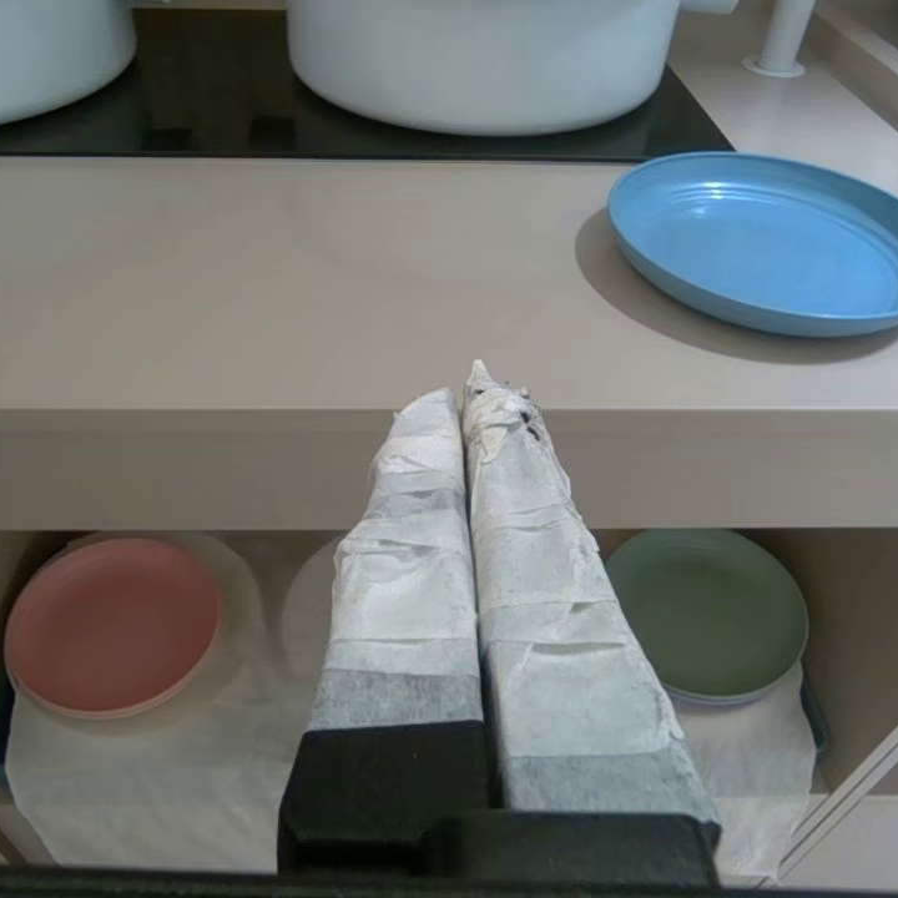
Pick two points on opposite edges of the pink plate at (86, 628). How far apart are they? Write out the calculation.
True span ≈ 18.8 cm
Endpoints: (6, 628), (217, 628)
Apparent span = 217 - 6 = 211 px
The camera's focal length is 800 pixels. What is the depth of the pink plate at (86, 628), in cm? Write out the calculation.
Depth = focal length · true span / apparent span = 800 · 18.8 / 211 = 71.3 cm
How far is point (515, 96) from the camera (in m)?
0.560
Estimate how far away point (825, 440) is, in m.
0.398
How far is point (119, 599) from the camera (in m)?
0.776
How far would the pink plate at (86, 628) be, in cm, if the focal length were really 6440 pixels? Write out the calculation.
Depth = focal length · true span / apparent span = 6440 · 18.8 / 211 = 573.8 cm
